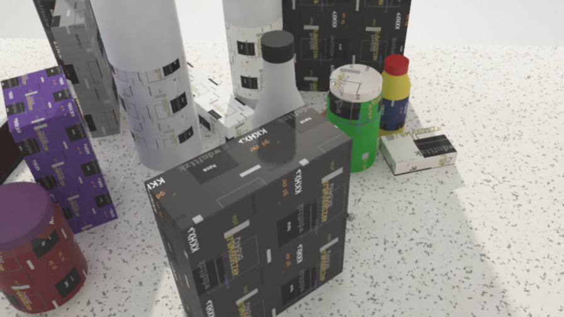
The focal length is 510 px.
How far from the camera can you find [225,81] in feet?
2.70

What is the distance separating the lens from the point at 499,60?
83.9 cm

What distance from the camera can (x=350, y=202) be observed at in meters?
0.62

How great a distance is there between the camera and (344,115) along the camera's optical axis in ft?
1.95

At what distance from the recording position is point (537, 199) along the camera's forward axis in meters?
0.62

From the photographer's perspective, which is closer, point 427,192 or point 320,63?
point 427,192

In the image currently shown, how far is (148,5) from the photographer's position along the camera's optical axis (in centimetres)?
52.5

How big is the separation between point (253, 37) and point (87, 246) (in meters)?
0.32

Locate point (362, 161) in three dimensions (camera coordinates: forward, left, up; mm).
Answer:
(642, -100, -4)

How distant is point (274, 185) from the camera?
0.39 meters

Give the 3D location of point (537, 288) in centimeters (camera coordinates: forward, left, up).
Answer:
(53.0, -26.3, -13.4)

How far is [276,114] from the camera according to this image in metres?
0.50

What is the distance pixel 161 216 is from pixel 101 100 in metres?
0.35

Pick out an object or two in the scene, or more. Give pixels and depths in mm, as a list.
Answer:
- jar (357,110): 585 mm
- box (87,65): 654 mm

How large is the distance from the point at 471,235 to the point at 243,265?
0.29m

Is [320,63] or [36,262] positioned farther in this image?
[320,63]

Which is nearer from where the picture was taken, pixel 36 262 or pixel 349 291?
pixel 36 262

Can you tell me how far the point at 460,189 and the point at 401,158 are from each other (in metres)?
0.08
